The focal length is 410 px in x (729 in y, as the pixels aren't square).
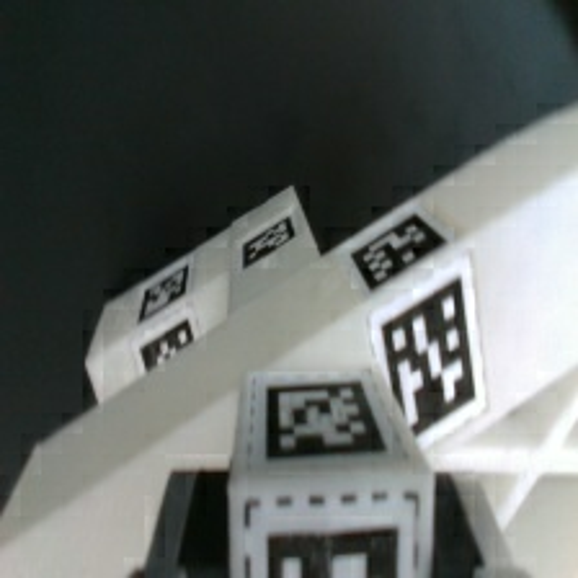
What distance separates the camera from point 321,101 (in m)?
0.18

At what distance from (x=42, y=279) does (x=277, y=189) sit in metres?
0.11

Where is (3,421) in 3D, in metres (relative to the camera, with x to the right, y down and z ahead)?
(-0.134, 0.036, 0.189)

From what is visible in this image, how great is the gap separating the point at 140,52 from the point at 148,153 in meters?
0.02

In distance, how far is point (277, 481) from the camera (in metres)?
0.06

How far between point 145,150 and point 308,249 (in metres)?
0.09

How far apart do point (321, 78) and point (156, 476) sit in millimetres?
123

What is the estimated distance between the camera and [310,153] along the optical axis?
0.613 ft

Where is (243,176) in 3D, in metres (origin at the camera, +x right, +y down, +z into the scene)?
(-0.022, -0.027, 0.185)

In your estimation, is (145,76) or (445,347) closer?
(445,347)

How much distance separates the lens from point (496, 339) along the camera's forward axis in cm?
9.7

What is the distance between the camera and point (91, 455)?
105 mm

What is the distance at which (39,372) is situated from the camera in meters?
0.19

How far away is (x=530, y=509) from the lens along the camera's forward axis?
11.6 cm

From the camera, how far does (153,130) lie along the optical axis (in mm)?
176

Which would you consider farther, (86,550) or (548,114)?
(548,114)

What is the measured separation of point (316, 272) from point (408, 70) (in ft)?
0.34

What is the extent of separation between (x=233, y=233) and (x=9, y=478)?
0.13 metres

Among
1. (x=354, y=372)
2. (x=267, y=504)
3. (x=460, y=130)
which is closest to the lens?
(x=267, y=504)

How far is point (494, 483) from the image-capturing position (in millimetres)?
110

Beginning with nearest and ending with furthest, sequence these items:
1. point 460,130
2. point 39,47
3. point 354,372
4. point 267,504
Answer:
1. point 267,504
2. point 354,372
3. point 39,47
4. point 460,130

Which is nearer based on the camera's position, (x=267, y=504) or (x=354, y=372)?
(x=267, y=504)

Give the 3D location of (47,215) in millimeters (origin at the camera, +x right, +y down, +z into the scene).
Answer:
(-106, -17, 177)
